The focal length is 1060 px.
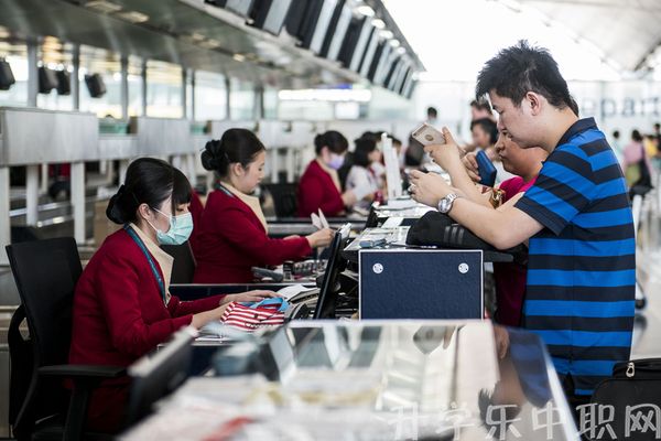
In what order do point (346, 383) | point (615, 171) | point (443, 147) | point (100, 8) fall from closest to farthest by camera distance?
point (346, 383)
point (615, 171)
point (443, 147)
point (100, 8)

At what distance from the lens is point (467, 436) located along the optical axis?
1.98m

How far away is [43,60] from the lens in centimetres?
1153

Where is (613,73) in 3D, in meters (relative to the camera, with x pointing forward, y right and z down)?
(43.81, 11.73, -6.11)

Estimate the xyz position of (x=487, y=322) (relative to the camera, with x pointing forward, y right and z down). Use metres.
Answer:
(2.21, 0.33, 0.21)

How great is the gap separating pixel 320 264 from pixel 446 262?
114 inches

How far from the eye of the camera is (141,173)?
3.64 metres

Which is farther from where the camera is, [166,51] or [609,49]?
[609,49]

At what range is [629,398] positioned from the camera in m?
2.72

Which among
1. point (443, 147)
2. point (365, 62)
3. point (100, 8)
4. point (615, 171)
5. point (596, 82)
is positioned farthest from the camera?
point (596, 82)

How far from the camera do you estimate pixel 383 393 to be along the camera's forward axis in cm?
197

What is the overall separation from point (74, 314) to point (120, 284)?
0.75 feet

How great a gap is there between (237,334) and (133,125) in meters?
7.16

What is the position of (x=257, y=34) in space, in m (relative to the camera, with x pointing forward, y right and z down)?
(9.53, -0.66, -1.68)

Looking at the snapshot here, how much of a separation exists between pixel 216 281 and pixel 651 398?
3.00m

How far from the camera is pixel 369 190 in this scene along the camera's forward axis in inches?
378

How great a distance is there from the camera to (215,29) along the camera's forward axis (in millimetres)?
9062

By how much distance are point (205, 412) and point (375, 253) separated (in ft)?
4.35

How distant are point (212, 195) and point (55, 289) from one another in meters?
1.82

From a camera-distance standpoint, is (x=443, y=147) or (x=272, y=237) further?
(x=272, y=237)

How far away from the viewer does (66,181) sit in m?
14.0

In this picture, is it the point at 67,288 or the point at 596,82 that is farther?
the point at 596,82

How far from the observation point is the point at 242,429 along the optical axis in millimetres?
1643
